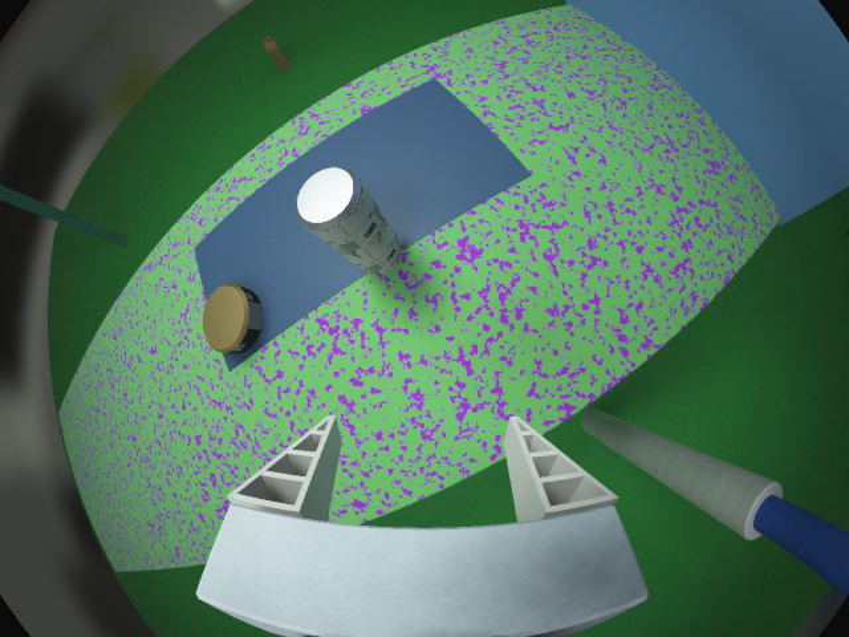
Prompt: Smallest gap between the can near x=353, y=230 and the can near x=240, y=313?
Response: approximately 0.134 m

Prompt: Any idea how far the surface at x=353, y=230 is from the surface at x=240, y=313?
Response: approximately 0.196 m

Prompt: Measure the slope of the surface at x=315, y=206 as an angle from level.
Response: approximately 0°

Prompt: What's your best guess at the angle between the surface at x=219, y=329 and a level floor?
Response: approximately 0°

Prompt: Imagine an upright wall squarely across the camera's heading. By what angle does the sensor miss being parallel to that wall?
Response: approximately 78°

